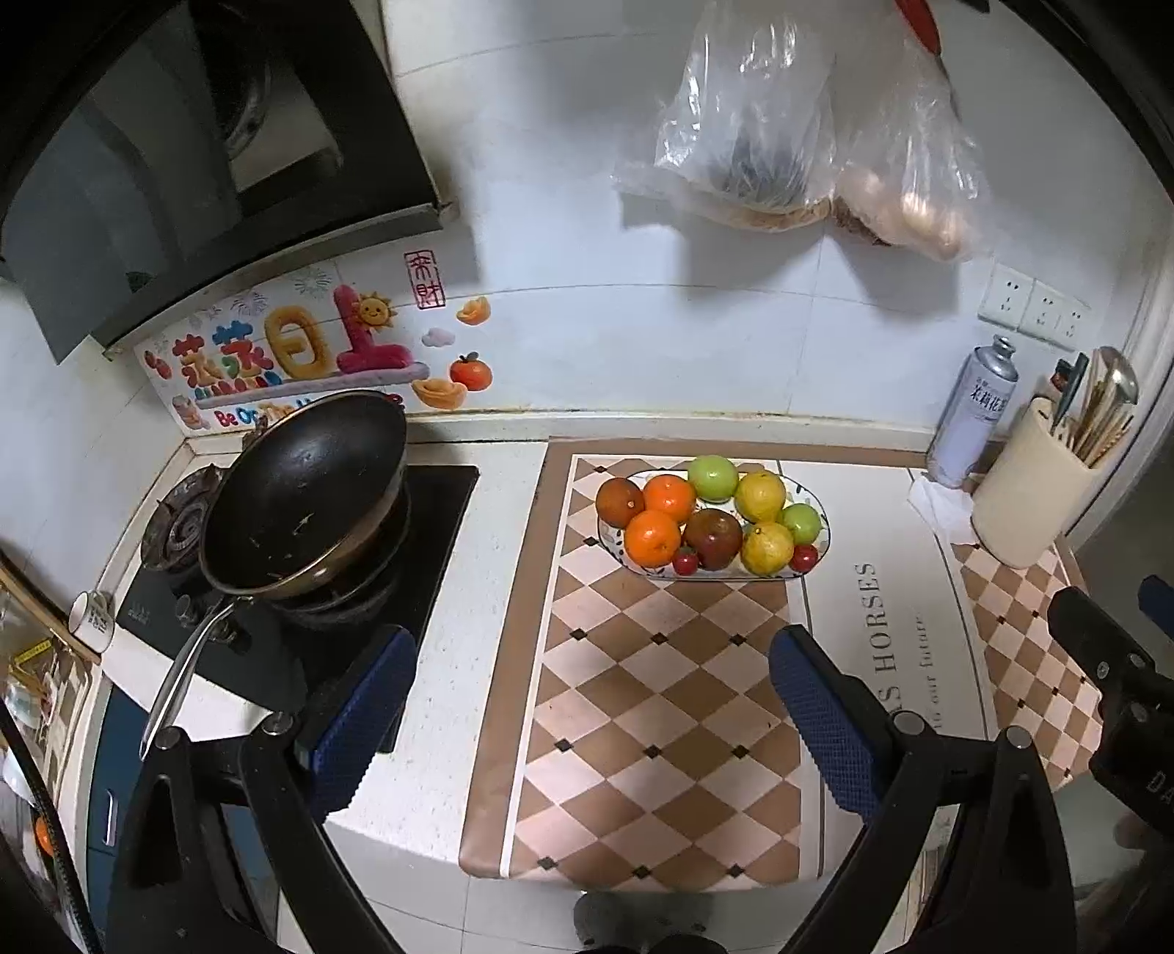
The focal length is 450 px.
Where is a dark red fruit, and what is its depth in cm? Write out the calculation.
Pixel: (712, 538)
Edges: (692, 516), (734, 558)
Apparent size = sqrt((734 - 692)^2 + (558 - 516)^2) = 59 px
Real size: about 6.3 cm
Depth = focal length * real size / apparent size = 450 * 6.3 / 59 = 48.1 cm
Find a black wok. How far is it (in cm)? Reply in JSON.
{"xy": [305, 492], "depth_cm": 53.2}
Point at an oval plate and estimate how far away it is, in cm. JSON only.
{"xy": [824, 523], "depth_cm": 49.5}
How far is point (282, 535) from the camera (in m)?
0.491
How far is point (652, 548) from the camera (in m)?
0.463
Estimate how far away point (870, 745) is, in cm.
6.4
